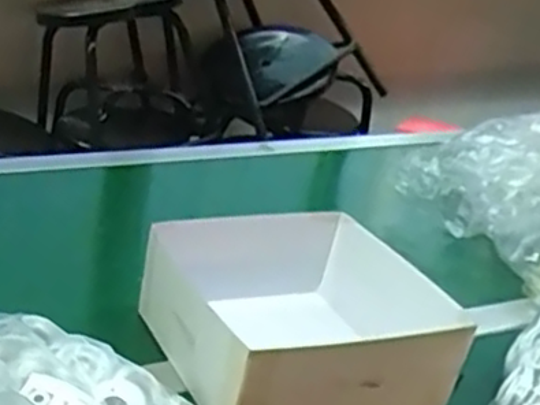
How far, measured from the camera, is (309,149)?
1.307 metres

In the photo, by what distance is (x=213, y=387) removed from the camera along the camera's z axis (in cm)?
61.0

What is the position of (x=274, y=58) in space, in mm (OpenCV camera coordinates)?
(-7, -347, 2049)

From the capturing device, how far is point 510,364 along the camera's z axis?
0.729m

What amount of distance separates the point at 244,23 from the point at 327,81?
0.332 m

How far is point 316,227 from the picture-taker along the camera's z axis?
818 millimetres

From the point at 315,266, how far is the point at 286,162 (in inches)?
18.53

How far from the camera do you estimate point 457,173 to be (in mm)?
1090

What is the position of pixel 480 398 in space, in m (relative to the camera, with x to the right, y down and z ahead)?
(0.180, 0.177, 0.749)

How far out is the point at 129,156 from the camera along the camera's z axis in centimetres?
113.0

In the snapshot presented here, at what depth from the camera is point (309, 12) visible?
2.278 metres

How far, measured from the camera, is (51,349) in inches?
22.73

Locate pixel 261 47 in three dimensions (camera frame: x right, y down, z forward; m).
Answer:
(-0.037, -0.377, 2.061)

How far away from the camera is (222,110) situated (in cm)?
213.7
